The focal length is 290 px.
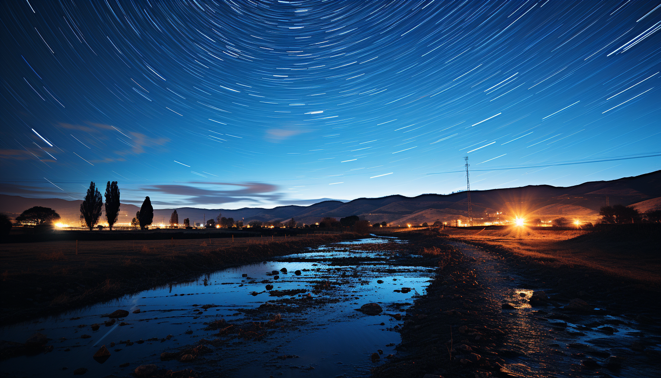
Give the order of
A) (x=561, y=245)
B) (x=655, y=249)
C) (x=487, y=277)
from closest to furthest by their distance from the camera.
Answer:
(x=487, y=277) < (x=655, y=249) < (x=561, y=245)

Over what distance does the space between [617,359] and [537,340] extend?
1686 millimetres

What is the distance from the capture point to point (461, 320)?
9.97 m

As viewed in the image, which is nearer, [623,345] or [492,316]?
[623,345]

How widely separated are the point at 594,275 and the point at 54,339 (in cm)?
2420

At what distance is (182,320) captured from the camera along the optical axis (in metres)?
11.6

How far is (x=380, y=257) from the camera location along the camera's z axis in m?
36.8

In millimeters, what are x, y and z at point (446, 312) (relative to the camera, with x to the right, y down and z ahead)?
(4471, 4750, 10984)

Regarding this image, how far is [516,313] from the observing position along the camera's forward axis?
10883 millimetres

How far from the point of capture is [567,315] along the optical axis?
10.5 metres

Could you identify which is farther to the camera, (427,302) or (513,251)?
(513,251)

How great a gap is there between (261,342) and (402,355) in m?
4.42

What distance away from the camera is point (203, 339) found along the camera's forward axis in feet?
30.7

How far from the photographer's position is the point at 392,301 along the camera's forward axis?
1464cm

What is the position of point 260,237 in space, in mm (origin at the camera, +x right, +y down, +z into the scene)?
(-16548, 11407, 67500)

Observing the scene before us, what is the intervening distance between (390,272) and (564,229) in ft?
243

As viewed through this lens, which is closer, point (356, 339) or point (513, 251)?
point (356, 339)

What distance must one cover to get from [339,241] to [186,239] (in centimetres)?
3893

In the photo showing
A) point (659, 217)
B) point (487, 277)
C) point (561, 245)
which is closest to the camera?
point (487, 277)

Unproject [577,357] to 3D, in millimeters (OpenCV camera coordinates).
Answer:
(6028, 4102, 6977)

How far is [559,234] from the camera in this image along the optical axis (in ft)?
191

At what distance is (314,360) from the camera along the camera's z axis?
7.96 metres

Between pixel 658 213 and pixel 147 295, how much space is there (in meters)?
85.5
